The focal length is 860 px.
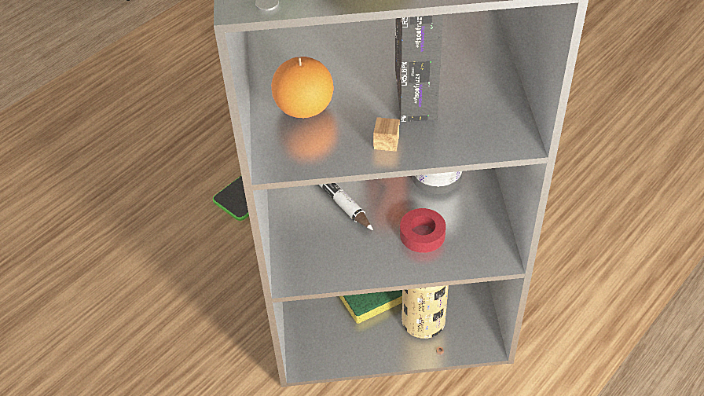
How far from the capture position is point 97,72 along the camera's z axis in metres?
1.67

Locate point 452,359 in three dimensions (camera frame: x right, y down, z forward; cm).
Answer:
(14.1, 22.7, 120.9)

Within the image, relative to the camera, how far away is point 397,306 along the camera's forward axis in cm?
127.2

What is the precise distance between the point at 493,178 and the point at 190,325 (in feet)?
1.62

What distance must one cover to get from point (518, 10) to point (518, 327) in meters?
0.42

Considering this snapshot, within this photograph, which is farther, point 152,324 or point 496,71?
point 152,324

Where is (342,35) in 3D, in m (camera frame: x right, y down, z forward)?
(-0.011, -0.198, 1.050)

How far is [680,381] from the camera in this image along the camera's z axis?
1858 mm

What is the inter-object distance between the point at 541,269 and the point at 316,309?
0.35 meters

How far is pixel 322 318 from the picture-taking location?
49.67 inches

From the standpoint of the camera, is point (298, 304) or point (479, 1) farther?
point (298, 304)

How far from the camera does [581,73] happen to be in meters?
1.62

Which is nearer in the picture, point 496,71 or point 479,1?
point 479,1

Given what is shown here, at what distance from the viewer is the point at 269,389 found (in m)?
1.20

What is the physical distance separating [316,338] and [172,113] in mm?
568

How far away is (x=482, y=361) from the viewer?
120.6 cm

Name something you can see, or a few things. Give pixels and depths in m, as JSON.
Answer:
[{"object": "marker", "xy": [346, 203], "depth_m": 1.116}, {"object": "block", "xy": [386, 133], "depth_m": 0.899}]

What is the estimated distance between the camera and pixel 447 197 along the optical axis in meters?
1.14
